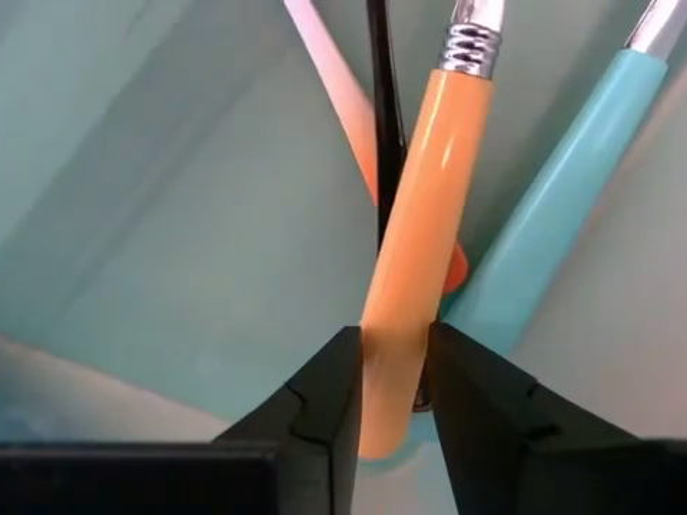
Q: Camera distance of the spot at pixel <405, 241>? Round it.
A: 10cm.
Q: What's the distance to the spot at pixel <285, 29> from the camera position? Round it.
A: 11cm.
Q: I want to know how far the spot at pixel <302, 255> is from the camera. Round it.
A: 13cm.
